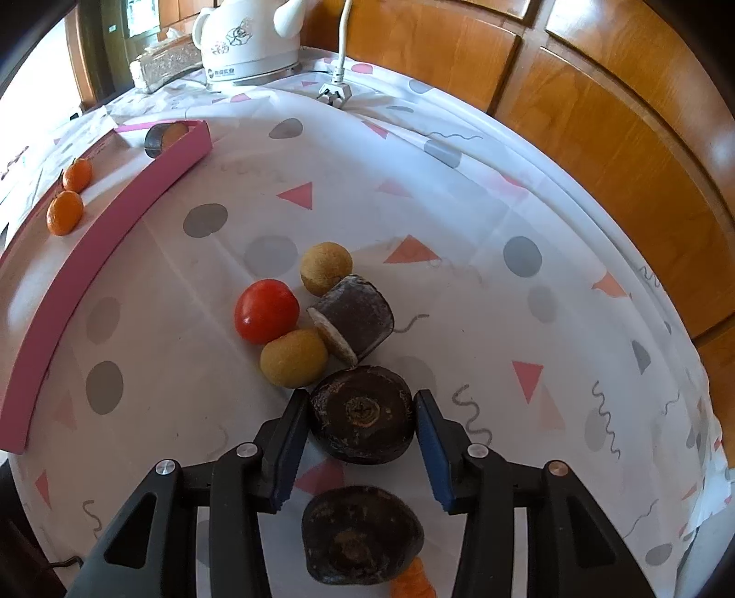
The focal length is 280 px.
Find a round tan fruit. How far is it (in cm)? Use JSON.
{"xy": [294, 360], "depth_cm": 10.9}
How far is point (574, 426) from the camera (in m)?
0.134
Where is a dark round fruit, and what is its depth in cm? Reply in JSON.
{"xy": [361, 534], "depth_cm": 8.2}
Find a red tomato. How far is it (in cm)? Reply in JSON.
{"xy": [266, 312], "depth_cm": 11.7}
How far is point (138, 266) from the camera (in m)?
0.134
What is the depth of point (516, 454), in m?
0.124
